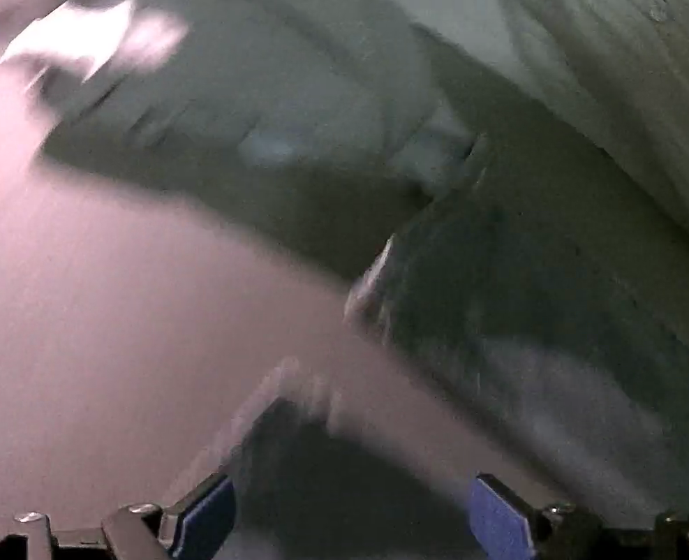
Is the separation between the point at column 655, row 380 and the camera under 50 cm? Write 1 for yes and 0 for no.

1

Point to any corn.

This photo doesn't show any corn.

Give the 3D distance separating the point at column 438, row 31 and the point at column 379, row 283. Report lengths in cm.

The distance from the point at column 438, row 31 to the point at column 379, row 283 is 41.4 cm.

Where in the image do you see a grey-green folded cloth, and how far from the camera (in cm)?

column 248, row 84, 28.6 cm

